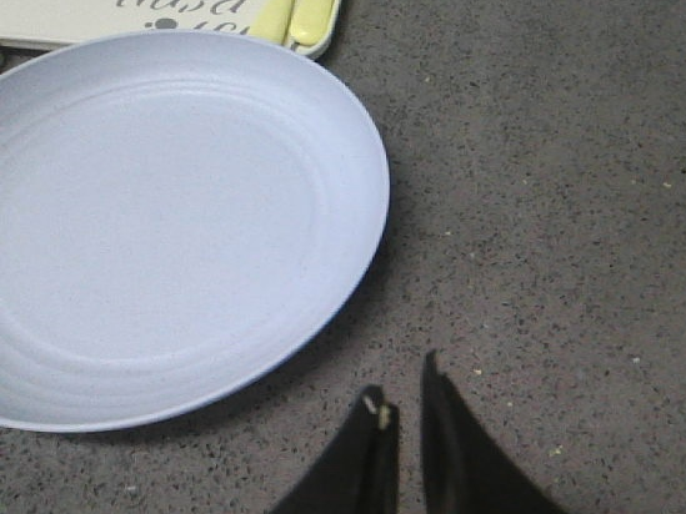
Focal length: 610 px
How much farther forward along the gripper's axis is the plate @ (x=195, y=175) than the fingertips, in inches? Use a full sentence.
Depth-wise, along the approach, the plate @ (x=195, y=175) lies in front of the fingers by 8.6 inches.
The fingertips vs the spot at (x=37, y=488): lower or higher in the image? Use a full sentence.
The fingertips are higher in the image.
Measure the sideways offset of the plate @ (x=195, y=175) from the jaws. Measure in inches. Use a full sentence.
To be in line with the plate @ (x=195, y=175), the fingertips should slide 4.3 inches left.
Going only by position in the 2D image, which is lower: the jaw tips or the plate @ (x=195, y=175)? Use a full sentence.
The jaw tips are lower in the 2D image.
